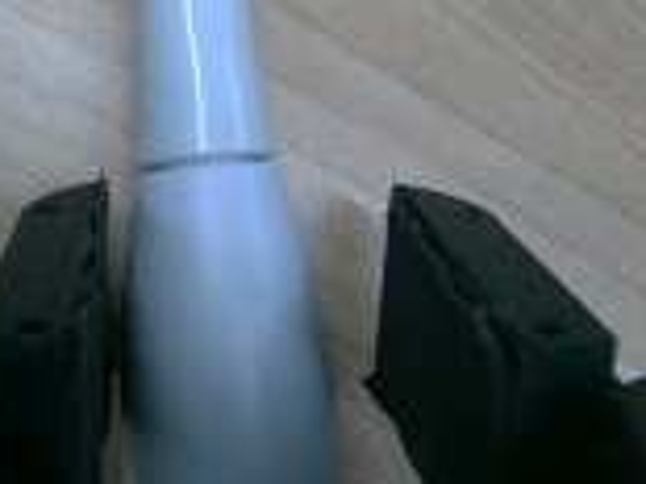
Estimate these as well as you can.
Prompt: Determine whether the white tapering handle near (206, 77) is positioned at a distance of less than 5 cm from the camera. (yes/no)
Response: no

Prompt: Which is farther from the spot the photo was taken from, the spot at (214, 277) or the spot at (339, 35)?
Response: spot at (339, 35)

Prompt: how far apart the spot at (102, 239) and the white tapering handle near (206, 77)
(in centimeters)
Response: 1.9

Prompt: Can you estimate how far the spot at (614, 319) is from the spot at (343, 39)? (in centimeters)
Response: 5.1

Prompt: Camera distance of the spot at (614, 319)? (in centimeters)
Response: 12.7

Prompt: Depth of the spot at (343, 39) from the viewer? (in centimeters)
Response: 11.9

